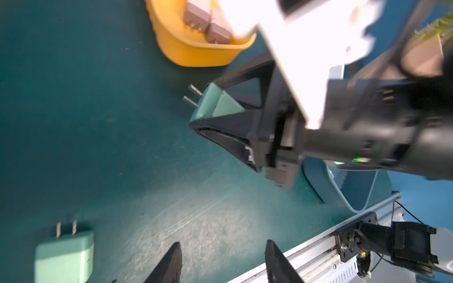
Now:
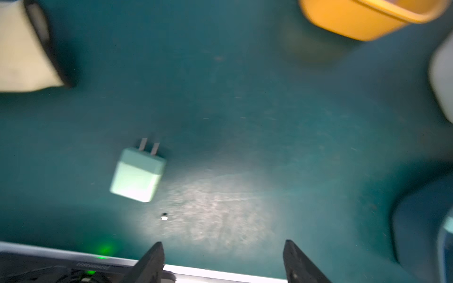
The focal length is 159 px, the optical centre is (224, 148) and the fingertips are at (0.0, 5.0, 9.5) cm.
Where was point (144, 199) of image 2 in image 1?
[81, 280]
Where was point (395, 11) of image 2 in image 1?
[228, 47]
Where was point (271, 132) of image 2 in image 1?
[186, 157]
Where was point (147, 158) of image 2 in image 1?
[68, 240]
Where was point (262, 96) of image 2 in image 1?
[165, 133]
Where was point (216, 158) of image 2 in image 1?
[146, 203]
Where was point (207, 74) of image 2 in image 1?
[105, 136]
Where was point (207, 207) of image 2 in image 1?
[155, 249]
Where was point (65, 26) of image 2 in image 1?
out of view
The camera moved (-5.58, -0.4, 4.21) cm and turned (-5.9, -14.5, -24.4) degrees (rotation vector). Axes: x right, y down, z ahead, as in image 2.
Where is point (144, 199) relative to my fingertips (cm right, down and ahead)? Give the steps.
Same point in image 1: (81, 280)
Lens distortion: small
Corrected for the turn = (81, 280) rotated by (5.9, 14.5, 24.4) degrees = (118, 188)
Shift in x = 118 - 144 = -26 px
Pixels from centre = 118 - 224 = -106 px
Depth = (focal length * move right - pixels from centre * move ahead) / shift = (159 * (-5.58) - (-106) * 4.21) / (-26) = (-887.22 - (-446.26)) / (-26) = -440.96 / (-26) = 17.0 cm
Right of the camera: about -8.5 cm
Down from the camera: about 5.0 cm
From the fingertips = (right, down, depth) - fingertips = (-8.5, 5.0, 17.0) - (0.0, 5.0, 9.5) = (-8.5, 0.0, 7.5) cm
If I closed now, would that point be between the fingertips? no
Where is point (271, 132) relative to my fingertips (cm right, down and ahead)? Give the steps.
Same point in image 1: (186, 157)
Lens distortion: small
Corrected for the turn = (186, 157) rotated by (5.9, 14.5, 24.4) degrees = (229, 133)
Shift in x = 229 - 271 = -42 px
Pixels from centre = 229 - 224 = 5 px
Depth = (focal length * move right - pixels from centre * move ahead) / shift = (159 * (-5.58) - 5 * 4.21) / (-42) = (-887.22 - 21.05) / (-42) = -908.27 / (-42) = 21.6 cm
Right of the camera = (x - centre x) * depth / focal length = (271 - 224) * 21.6 / 159 = 6.4 cm
Down from the camera = (y - centre y) * depth / focal length = (132 - 148) * 21.6 / 159 = -2.2 cm
From the fingertips = (right, down, depth) - fingertips = (6.4, -2.2, 21.6) - (0.0, 5.0, 9.5) = (6.4, -7.2, 12.1) cm
If I closed now, would that point be between the fingertips? no
